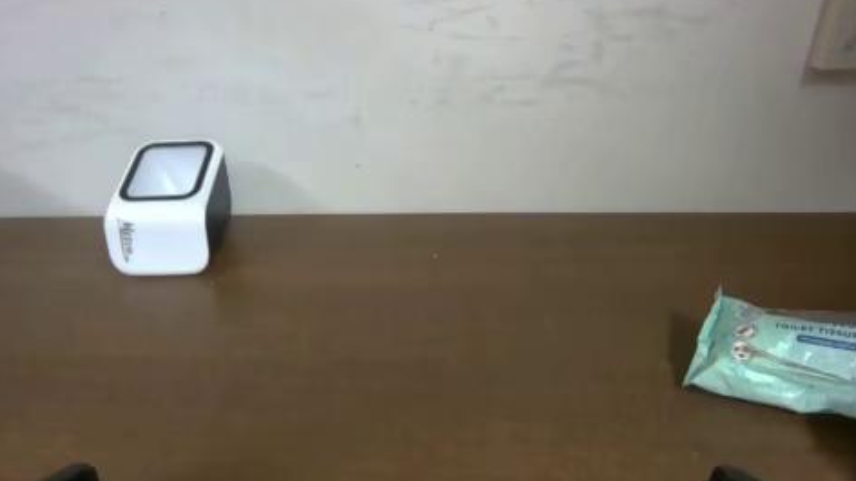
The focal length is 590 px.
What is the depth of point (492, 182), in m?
0.608
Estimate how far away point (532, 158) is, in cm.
59.3
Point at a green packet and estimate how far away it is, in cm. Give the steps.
Pixel: (795, 360)
Opposite edges: (798, 411), (811, 312)
Apparent size = sqrt((811 - 798)**2 + (411 - 312)**2) = 100 px
Physical size ~ 6.0 cm
Depth = focal length * physical size / apparent size = 590 * 6.0 / 100 = 35.4 cm
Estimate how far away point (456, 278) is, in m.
0.507
